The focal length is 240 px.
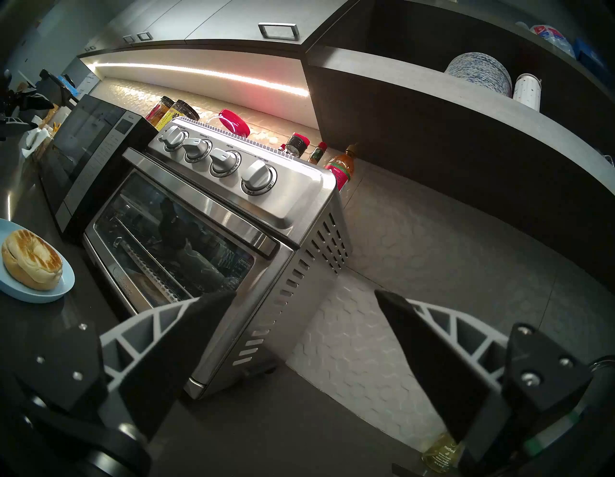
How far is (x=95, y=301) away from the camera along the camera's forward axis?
0.32 m

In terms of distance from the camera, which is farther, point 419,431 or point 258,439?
point 419,431

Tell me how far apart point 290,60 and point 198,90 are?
28.57 inches

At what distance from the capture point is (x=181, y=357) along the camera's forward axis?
0.251ft

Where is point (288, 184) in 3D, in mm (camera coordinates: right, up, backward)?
(-20, 62, -295)

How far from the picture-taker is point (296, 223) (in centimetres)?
27.8

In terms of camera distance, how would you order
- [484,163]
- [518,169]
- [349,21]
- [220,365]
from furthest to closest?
1. [349,21]
2. [484,163]
3. [518,169]
4. [220,365]

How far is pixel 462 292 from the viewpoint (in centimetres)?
53.7

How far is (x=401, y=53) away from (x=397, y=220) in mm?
567

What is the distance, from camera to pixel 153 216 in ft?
1.14

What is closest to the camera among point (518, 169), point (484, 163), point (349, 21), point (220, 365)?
point (220, 365)

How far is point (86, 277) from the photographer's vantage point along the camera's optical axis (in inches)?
13.85

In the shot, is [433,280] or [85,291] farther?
[433,280]

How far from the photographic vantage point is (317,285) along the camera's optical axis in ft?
1.42

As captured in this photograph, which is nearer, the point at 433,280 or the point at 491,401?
the point at 491,401

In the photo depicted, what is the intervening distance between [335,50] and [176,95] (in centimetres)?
100.4

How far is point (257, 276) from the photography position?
0.26 m

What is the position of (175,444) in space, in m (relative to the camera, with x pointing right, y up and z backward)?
(-0.131, -0.214, -0.189)

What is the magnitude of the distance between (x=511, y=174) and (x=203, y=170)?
0.59 m

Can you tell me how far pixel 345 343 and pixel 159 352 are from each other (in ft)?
1.90

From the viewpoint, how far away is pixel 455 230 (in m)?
0.59

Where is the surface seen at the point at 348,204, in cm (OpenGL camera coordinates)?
(13.1, 8.4, -68.3)

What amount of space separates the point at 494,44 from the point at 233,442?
1.01 metres
